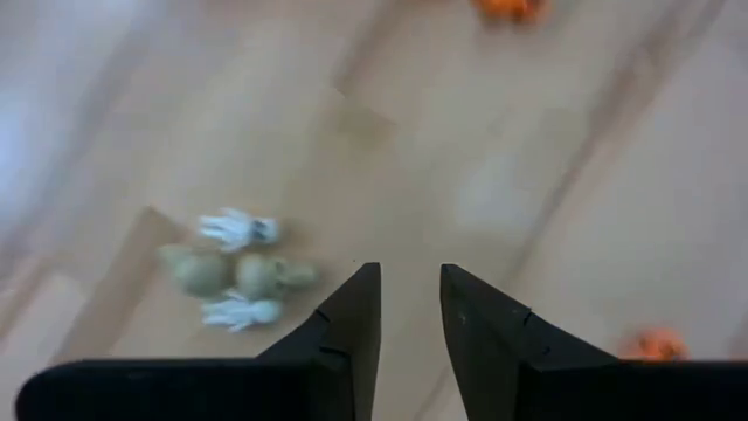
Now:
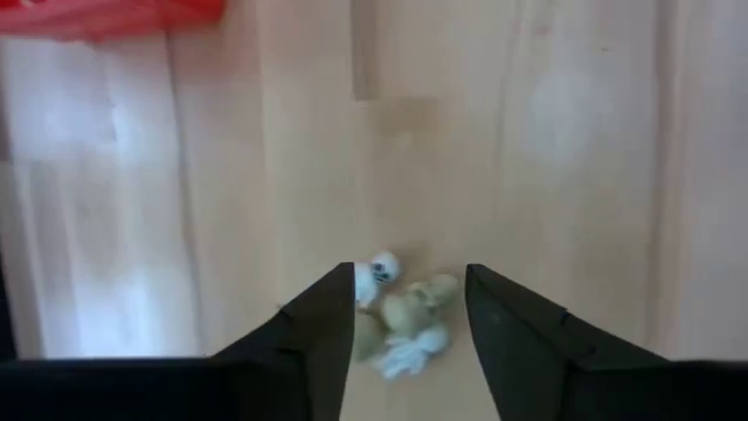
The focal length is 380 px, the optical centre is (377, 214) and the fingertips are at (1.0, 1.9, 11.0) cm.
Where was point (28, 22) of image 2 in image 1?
out of view
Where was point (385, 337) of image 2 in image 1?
[226, 287]
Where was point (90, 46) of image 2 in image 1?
out of view
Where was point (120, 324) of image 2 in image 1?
out of view
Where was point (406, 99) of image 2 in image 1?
[370, 113]
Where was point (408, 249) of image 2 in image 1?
[294, 226]
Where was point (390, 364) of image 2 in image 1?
[217, 313]
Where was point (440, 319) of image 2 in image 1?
[282, 297]
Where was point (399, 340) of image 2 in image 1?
[237, 296]
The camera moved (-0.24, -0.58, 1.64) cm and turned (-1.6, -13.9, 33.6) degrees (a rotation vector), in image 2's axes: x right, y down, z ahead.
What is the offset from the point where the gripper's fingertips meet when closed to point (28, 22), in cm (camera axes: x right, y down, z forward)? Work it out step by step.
Same point in image 1: out of view, so can't triangulate
Depth by eye: about 14.3 cm
Right of the camera: about -13.3 cm
Down from the camera: about -7.3 cm
From the fingertips = (right, down, depth) - fingertips = (-13.3, -7.3, 14.3) - (1.0, 1.9, 11.0) = (-14.3, -9.2, 3.3) cm
Would closing now pinch that exact spot? no
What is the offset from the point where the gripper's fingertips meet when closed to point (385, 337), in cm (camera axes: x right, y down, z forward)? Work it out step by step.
Same point in image 1: (226, 287)
Lens distortion: small
Without the rotation = (226, 287) rotated by (1.6, 13.9, -33.6) degrees = (379, 315)
Shift in y = 315 - 337 = -22 px
Pixels from centre = 315 - 214 = 101 px
Depth = (focal length * move down - pixels from centre * move ahead) / shift = (380 * (-0.58) - 101 * 1.64) / (-22) = (-220.4 - 165.64) / (-22) = -386.04 / (-22) = 17.5 cm
Right of the camera = (x - centre x) * depth / focal length = (385 - 377) * 17.5 / 380 = 0.4 cm
Down from the camera = (y - centre y) * depth / focal length = (337 - 214) * 17.5 / 380 = 5.7 cm
From the fingertips = (right, down, depth) - fingertips = (0.4, 5.7, 17.5) - (1.0, 1.9, 11.0) = (-0.6, 3.8, 6.5) cm
Would closing now pinch that exact spot? no
